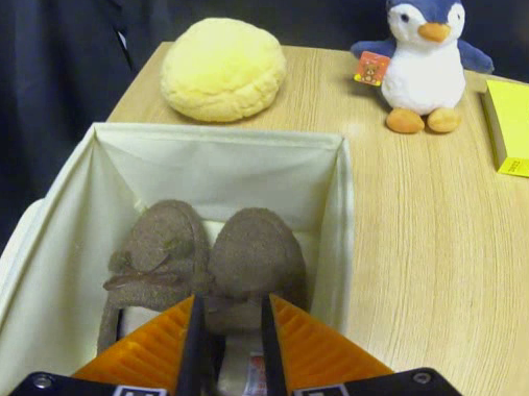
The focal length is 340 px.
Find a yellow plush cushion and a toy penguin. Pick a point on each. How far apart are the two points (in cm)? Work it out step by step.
Yellow plush cushion: pixel (223, 69), depth ~ 38.5 cm
Toy penguin: pixel (426, 56), depth ~ 35.2 cm
Offset across the image ~ 24.7 cm
Depth offset = 38.5 - 35.2 = 3.3 cm
Distance = sqrt(offset across the image**2 + depth offset**2) = sqrt(24.7**2 + 3.3**2) = 24.9 cm
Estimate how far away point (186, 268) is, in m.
0.255
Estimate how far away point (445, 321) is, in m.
0.261
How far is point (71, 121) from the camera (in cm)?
78.2
